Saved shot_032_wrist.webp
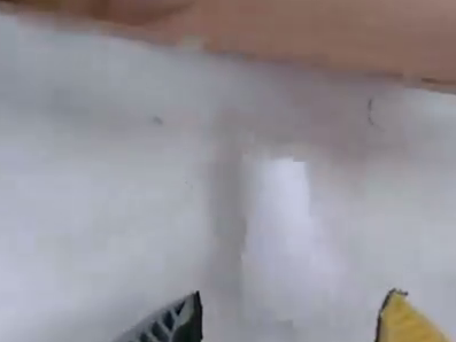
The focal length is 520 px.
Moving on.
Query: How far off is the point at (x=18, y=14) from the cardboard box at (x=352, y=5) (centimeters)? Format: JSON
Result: {"result_cm": 8.8}
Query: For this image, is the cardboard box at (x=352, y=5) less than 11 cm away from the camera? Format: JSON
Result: {"result": false}
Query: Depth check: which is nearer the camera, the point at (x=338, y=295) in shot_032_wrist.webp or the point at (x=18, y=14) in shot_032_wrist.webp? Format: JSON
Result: {"result": "point at (x=18, y=14) in shot_032_wrist.webp"}
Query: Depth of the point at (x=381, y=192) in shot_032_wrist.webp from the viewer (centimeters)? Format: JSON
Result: {"result_cm": 15.7}
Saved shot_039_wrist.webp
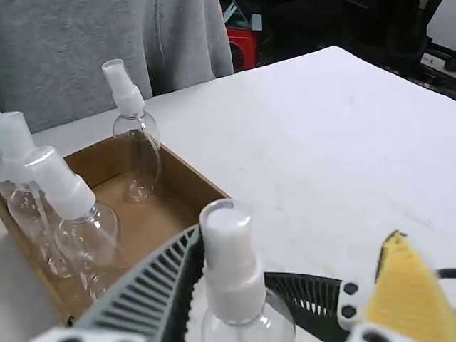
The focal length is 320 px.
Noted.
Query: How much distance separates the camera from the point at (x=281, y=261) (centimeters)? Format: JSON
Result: {"result_cm": 30.9}
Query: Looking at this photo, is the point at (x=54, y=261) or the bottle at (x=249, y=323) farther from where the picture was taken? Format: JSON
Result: {"result": "point at (x=54, y=261)"}
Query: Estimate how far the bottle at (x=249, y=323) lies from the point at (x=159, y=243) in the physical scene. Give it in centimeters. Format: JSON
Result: {"result_cm": 20.8}
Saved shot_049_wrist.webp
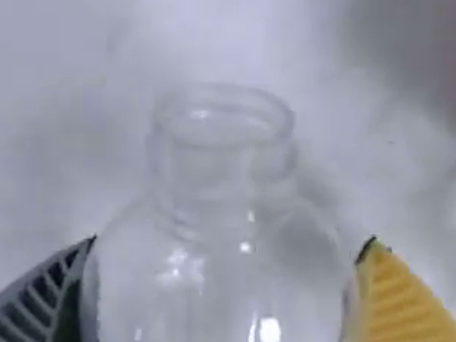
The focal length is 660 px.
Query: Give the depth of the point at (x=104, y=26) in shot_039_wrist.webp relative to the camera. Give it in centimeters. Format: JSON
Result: {"result_cm": 38.5}
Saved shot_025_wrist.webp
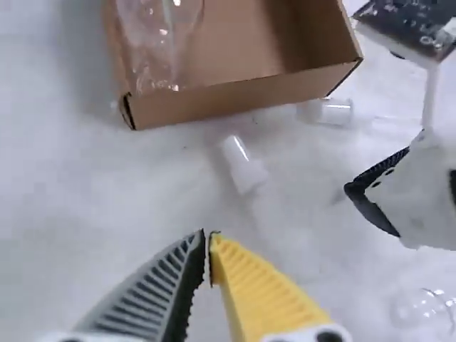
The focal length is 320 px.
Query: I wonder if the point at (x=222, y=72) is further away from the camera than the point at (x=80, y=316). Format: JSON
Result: {"result": true}
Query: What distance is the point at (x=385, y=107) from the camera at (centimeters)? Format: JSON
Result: {"result_cm": 26.9}
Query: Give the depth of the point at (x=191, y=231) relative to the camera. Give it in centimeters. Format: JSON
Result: {"result_cm": 21.7}
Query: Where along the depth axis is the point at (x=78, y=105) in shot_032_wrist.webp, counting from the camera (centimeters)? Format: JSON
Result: {"result_cm": 14.2}
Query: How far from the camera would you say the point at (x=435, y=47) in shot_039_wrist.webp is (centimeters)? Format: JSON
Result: {"result_cm": 154.2}
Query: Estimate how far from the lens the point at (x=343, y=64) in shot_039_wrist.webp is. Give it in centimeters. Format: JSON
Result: {"result_cm": 63.7}
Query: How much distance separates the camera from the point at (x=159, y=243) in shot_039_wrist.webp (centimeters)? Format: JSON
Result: {"result_cm": 31.9}
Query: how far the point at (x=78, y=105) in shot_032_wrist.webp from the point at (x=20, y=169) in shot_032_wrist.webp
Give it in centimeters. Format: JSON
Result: {"result_cm": 2.4}
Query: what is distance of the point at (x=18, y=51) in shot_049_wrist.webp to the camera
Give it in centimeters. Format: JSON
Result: {"result_cm": 11.3}
